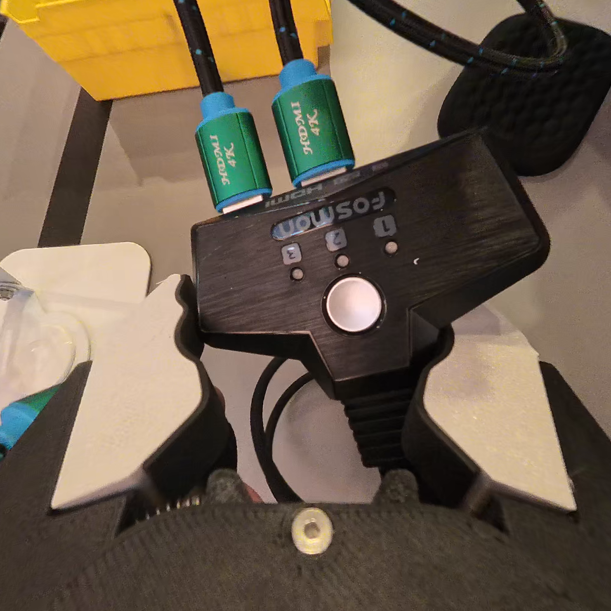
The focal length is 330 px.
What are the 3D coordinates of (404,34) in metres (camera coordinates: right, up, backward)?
(0.031, 0.084, -0.100)

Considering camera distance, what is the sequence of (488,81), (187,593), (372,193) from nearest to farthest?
(187,593) < (372,193) < (488,81)

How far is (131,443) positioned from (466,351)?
79 mm

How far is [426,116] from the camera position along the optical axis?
0.329 m

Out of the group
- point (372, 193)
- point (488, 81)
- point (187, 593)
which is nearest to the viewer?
point (187, 593)

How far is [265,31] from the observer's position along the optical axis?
322mm

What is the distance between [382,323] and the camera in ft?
0.284

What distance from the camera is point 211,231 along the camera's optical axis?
10.0cm

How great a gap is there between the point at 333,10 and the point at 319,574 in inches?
20.55

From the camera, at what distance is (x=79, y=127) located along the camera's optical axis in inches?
15.40

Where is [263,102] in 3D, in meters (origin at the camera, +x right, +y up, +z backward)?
(-0.045, 0.224, -0.364)

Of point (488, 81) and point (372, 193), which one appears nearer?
point (372, 193)

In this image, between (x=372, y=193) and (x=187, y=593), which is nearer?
(x=187, y=593)

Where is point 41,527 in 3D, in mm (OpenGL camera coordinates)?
(-42, -35, -55)

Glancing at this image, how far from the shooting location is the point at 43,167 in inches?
14.98

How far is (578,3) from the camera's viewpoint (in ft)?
1.125

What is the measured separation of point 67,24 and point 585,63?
48.1 cm

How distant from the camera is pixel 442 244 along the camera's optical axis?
0.272 ft

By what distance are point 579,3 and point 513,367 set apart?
49.5 centimetres

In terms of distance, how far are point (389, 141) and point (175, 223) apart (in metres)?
0.229

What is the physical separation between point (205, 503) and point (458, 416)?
0.051 metres

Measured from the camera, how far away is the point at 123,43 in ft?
1.074
